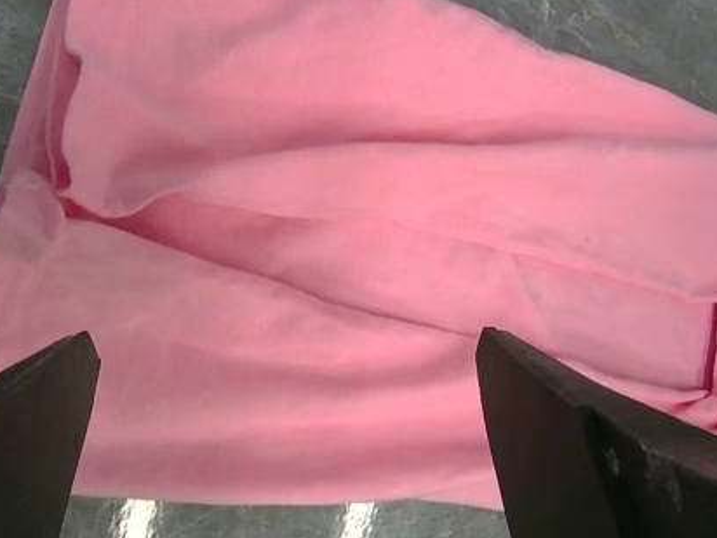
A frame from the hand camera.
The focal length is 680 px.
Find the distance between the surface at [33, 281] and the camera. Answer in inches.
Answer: It's 8 in away.
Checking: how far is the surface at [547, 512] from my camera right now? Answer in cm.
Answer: Approximately 11 cm.
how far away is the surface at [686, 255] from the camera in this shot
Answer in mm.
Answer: I'd say 399 mm.
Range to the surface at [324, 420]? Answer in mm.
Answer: It's roughly 273 mm from the lens.
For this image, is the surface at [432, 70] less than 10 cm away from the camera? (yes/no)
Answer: No
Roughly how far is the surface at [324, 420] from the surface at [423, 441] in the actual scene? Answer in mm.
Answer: It comes to 49 mm.
